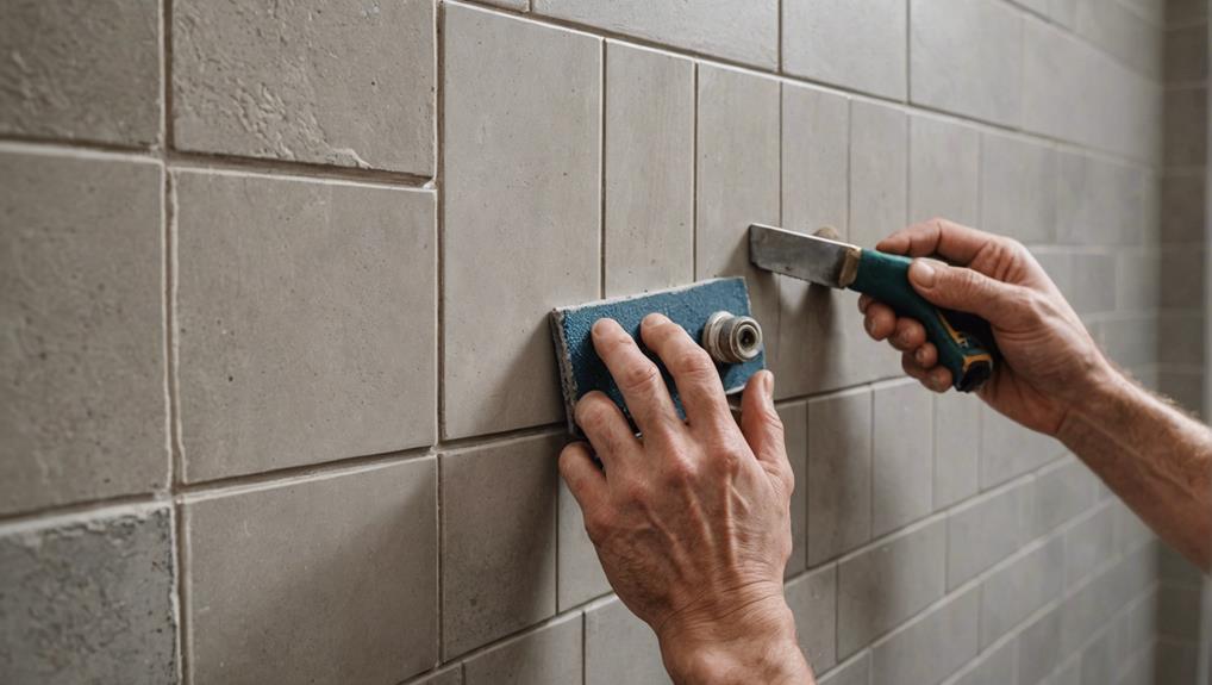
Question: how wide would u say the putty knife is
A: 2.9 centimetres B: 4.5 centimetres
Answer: A

